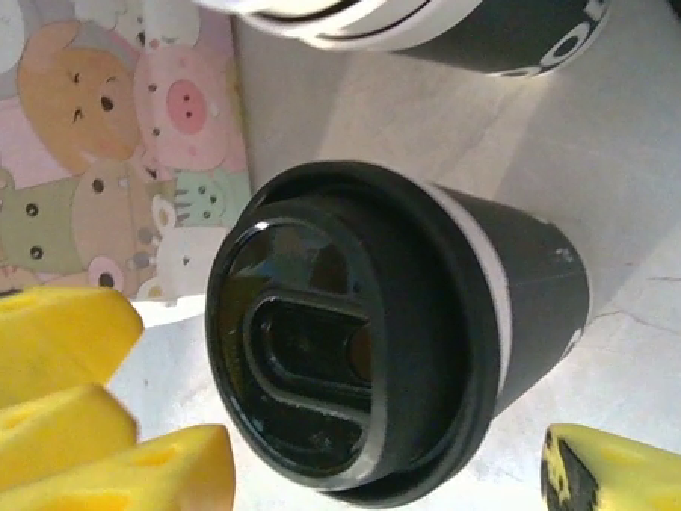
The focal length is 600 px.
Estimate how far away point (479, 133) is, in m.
0.254
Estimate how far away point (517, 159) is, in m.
0.243
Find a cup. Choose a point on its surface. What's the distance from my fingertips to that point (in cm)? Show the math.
Where the fingertips would meet: at (386, 455), depth ≈ 9.3 cm
Cup: at (384, 328), depth ≈ 12.5 cm
Ahead = object depth - fingertip depth = 12.5 - 9.3 = 3.2 cm
Right of the fingertips ≈ 0.0 cm
Down from the fingertips ≈ -1.5 cm
Distance = sqrt(ahead^2 + right^2 + down^2) = sqrt(3.2^2 + 0.0^2 + (-1.5)^2) = 3.5 cm
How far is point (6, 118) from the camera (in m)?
0.225
